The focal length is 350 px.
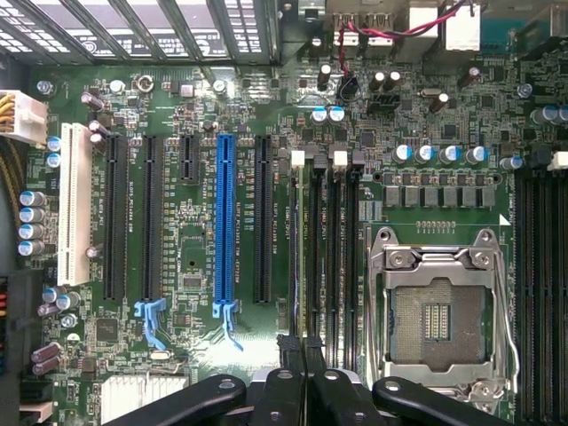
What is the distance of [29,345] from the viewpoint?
0.187 metres

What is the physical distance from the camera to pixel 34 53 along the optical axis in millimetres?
190

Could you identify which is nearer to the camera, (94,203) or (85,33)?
(85,33)

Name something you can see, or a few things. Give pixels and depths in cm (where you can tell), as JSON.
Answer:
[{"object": "thin green circuit-board ram stick", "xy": [300, 267]}, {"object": "open silver processor socket", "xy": [439, 311], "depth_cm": 19.3}, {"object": "green motherboard", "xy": [194, 106], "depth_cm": 20.1}]

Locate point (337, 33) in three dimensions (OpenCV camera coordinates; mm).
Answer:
(29, -98, 185)

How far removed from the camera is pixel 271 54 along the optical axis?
191mm

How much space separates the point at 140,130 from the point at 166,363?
134mm

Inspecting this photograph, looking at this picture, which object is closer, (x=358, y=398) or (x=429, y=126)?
(x=358, y=398)

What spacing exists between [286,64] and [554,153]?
0.161 metres

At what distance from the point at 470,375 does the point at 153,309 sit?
0.579 feet

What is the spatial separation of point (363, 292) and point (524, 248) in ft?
0.311

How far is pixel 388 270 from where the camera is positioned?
19.2 centimetres

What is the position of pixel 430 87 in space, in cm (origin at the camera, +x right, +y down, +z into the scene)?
(8.5, -7.5, 19.9)

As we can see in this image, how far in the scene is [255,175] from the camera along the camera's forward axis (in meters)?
0.196

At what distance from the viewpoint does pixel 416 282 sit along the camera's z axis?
0.188 meters

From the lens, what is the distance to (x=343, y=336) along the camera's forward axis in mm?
194

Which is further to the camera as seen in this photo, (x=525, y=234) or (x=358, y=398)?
(x=525, y=234)

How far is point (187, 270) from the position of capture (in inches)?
7.80
